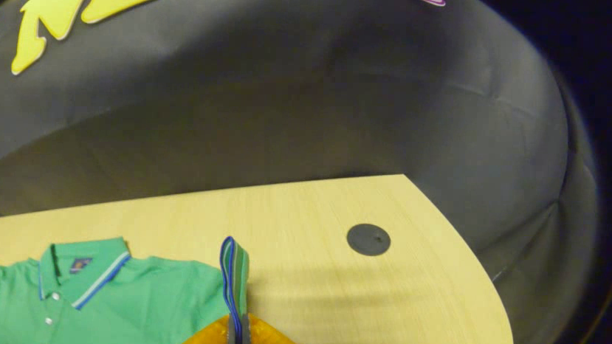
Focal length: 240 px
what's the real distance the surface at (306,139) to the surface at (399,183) Roughly 18.7 cm.
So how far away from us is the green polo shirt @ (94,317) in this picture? Roughly 11.3 cm.
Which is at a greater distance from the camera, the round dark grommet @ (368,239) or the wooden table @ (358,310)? The round dark grommet.
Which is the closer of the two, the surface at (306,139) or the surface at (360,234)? The surface at (360,234).
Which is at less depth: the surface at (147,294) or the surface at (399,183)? The surface at (147,294).
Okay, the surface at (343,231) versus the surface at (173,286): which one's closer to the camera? The surface at (173,286).
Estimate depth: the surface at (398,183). Roughly 39.8 cm.
